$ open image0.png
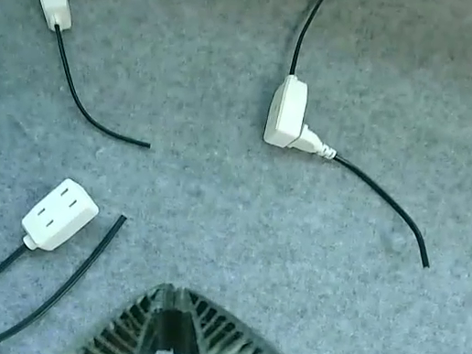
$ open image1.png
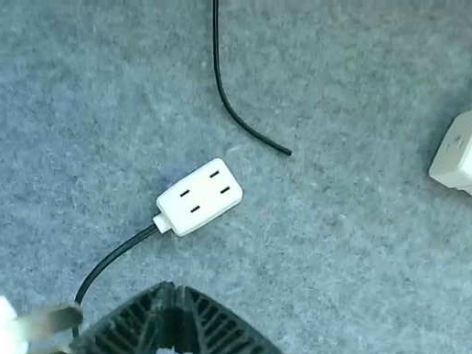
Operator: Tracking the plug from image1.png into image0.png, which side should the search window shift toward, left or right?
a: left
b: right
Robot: a: left
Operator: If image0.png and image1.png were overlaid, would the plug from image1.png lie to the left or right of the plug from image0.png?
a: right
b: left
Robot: a: right
